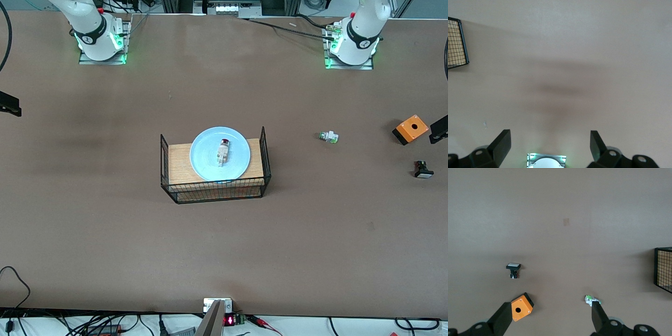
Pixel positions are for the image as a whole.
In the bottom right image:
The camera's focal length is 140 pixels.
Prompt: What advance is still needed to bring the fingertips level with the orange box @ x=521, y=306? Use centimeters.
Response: 35.2cm

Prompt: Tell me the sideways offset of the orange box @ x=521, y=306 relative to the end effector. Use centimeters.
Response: left 14.5cm

